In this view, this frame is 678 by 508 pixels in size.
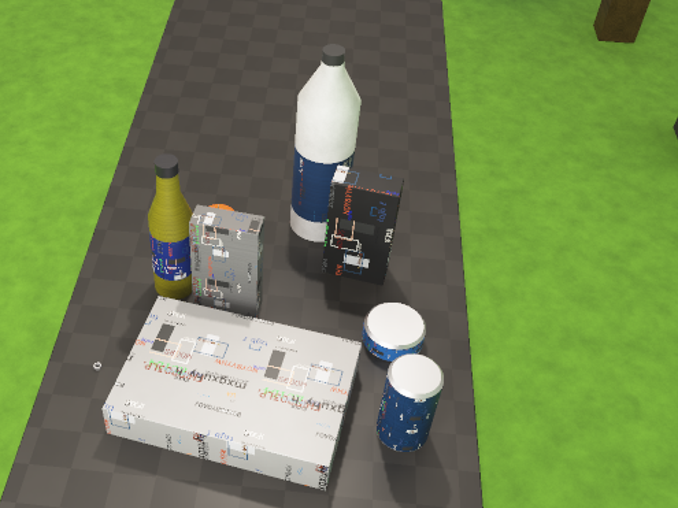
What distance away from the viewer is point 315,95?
3.815 ft

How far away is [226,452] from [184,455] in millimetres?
62

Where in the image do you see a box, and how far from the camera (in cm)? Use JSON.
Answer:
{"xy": [236, 390], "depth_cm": 104.9}

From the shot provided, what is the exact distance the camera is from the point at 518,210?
2.739 m

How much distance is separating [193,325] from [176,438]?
0.532ft

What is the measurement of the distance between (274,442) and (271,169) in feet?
1.894

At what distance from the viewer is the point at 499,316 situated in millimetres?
2411

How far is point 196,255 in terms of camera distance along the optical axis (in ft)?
3.710

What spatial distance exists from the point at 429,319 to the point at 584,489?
3.387 feet

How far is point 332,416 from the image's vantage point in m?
1.035

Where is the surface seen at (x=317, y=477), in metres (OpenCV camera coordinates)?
(-0.026, 0.265, 1.008)

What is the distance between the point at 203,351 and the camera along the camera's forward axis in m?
1.088

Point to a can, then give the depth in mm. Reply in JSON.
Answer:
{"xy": [408, 401], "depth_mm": 996}

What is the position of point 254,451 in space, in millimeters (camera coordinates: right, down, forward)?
(-100, 233, 1000)

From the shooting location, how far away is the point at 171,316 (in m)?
1.123

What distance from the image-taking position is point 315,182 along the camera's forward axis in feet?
4.092
